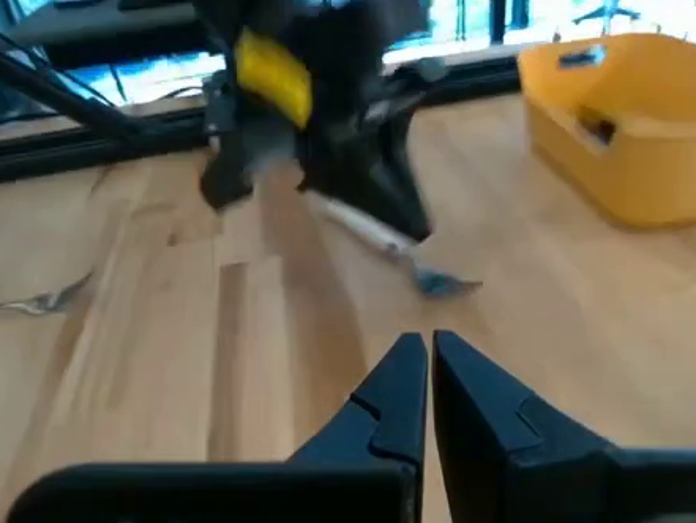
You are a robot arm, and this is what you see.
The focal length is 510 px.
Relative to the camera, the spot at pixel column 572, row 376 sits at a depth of 26 cm.
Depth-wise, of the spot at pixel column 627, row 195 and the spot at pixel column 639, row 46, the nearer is the spot at pixel column 627, row 195.
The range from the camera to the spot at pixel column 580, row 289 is 31 cm.
